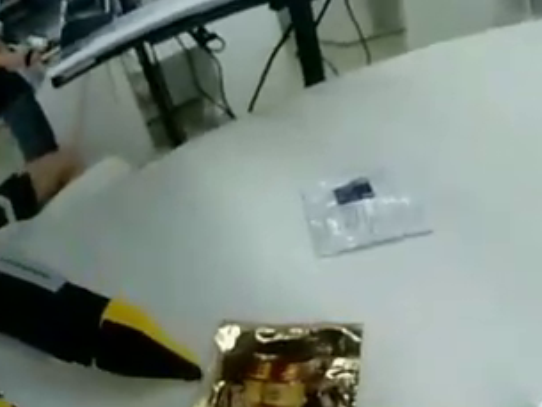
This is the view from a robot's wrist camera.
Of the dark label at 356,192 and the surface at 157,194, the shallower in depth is the dark label at 356,192.
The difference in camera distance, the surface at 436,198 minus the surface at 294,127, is -4.7 inches.
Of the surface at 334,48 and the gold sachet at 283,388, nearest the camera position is the gold sachet at 283,388.
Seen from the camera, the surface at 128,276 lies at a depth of 8.4 inches.
